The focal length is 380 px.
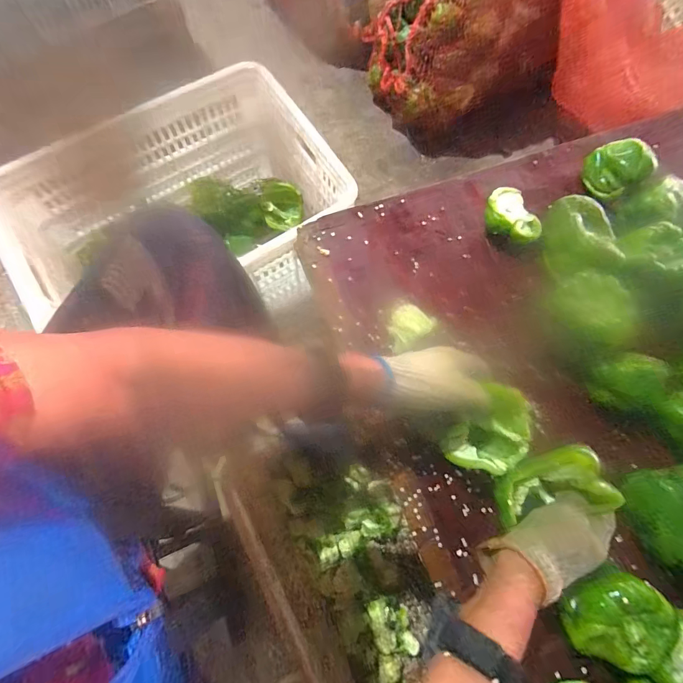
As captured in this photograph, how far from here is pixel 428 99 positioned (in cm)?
88.8

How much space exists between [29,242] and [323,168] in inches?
21.46

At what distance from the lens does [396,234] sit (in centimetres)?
50.8

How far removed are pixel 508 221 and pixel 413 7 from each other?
2.260ft

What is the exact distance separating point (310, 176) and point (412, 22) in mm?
457

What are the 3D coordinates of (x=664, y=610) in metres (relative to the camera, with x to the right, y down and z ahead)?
(0.287, 0.239, 0.334)

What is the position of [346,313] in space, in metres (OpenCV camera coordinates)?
(0.006, -0.034, 0.468)

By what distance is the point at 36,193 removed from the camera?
656 mm

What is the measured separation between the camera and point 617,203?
1.653ft

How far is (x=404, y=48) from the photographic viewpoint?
34.08 inches

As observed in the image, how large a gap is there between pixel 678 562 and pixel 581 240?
35.1 centimetres

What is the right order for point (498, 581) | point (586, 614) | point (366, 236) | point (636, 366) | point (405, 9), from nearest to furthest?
point (498, 581)
point (586, 614)
point (636, 366)
point (366, 236)
point (405, 9)

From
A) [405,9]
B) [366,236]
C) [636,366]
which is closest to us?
[636,366]

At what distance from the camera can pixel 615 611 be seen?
12.94 inches

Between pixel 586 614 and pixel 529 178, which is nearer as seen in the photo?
pixel 586 614

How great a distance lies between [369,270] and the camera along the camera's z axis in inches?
19.33

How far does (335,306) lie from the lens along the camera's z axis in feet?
1.542

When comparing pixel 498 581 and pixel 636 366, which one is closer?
pixel 498 581

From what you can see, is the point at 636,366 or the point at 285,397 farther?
the point at 636,366

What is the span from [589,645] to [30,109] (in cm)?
135.4

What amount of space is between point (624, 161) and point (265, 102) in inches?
24.40

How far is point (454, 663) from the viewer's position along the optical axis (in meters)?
0.278

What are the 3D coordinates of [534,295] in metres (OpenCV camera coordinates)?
(0.229, -0.054, 0.449)
